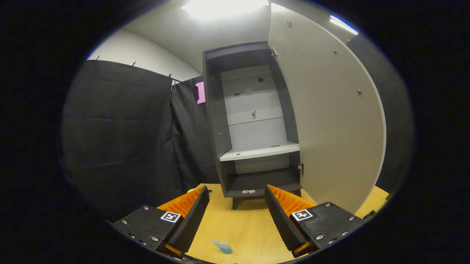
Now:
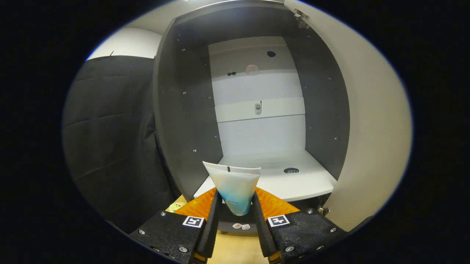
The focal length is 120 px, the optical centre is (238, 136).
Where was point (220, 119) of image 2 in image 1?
[230, 123]
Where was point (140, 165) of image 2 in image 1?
[158, 164]
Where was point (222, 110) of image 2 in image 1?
[231, 117]
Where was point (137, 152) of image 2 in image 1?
[156, 153]
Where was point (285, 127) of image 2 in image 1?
[271, 125]
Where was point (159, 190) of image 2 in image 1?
[172, 188]
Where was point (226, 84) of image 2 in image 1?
[234, 101]
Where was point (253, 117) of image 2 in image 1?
[251, 121]
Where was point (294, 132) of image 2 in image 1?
[277, 128]
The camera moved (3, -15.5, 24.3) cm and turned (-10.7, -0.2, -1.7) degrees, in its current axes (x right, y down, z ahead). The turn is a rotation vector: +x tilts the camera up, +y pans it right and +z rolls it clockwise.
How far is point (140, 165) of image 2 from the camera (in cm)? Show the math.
Same point in image 1: (158, 164)
Lens distortion: too large to triangulate
Depth ≈ 65.7 cm
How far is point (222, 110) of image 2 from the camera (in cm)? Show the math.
Same point in image 1: (231, 117)
Lens distortion: too large to triangulate
Depth ≈ 44.4 cm
